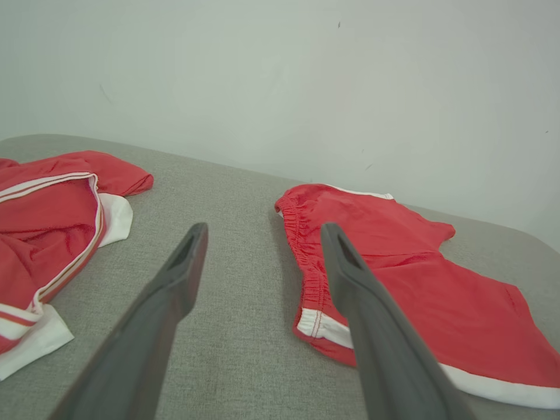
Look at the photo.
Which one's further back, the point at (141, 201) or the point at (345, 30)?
The point at (345, 30)
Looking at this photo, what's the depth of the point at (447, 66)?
Approximately 550 mm
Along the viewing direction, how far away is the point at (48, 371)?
Approximately 164 mm
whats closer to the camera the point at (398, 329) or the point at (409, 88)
The point at (398, 329)
